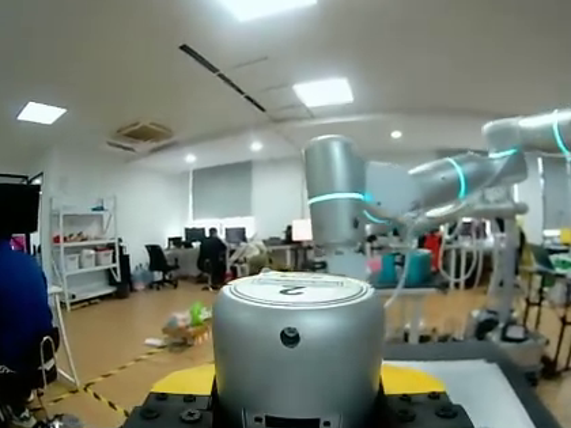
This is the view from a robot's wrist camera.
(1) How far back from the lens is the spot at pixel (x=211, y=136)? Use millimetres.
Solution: The spot at pixel (x=211, y=136) sits about 4439 mm away.
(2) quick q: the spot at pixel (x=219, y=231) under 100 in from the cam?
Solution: No.
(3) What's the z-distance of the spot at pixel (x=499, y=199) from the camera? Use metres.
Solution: 1.558 m.
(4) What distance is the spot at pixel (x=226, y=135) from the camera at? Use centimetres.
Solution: About 436.9 cm from the camera.
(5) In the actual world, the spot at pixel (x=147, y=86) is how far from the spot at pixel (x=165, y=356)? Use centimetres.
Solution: Approximately 269.7 cm.
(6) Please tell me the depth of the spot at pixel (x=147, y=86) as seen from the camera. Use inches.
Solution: Roughly 103.8 in from the viewpoint.
